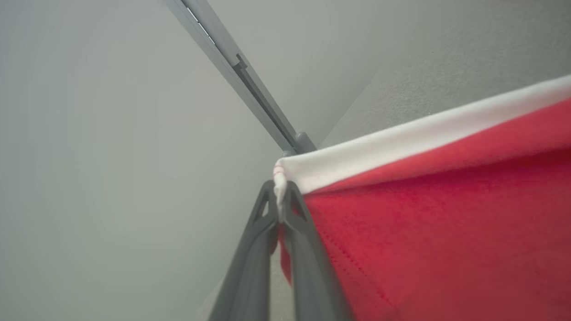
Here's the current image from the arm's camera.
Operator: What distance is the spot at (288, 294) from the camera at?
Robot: 20.8 cm from the camera.
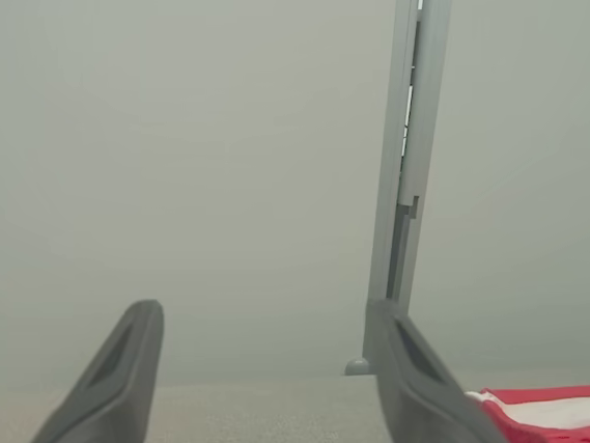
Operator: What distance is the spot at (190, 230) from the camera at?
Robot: 69.6 cm from the camera.
